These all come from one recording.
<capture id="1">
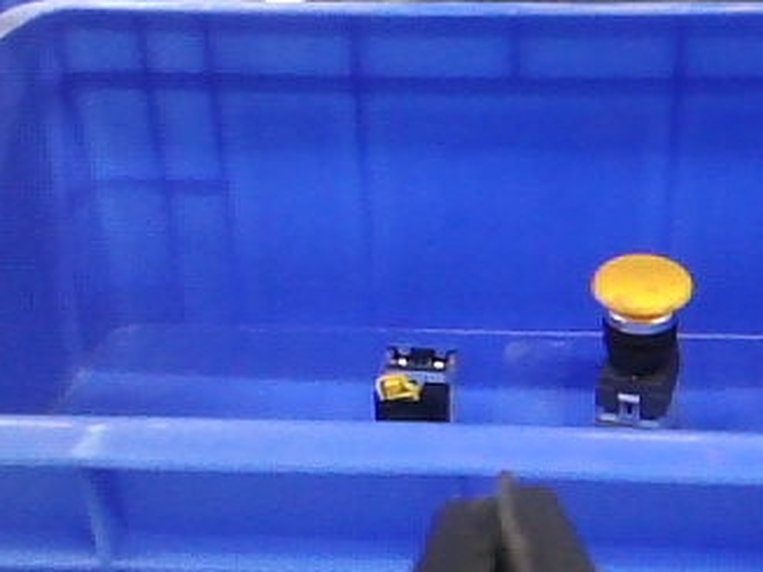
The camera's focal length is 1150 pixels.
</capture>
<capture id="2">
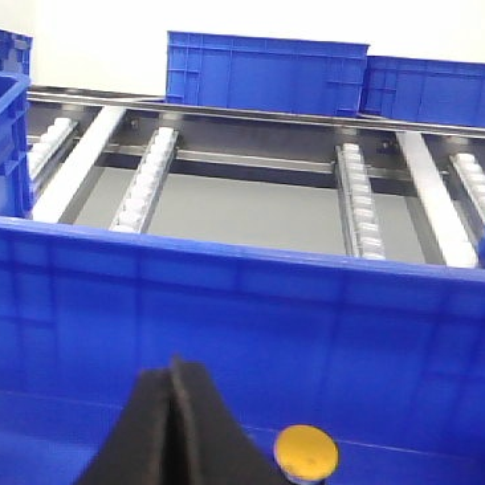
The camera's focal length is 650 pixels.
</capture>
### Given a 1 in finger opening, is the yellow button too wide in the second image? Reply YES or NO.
YES

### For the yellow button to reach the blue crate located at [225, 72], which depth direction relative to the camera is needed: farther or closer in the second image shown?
farther

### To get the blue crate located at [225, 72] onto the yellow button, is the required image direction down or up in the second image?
down

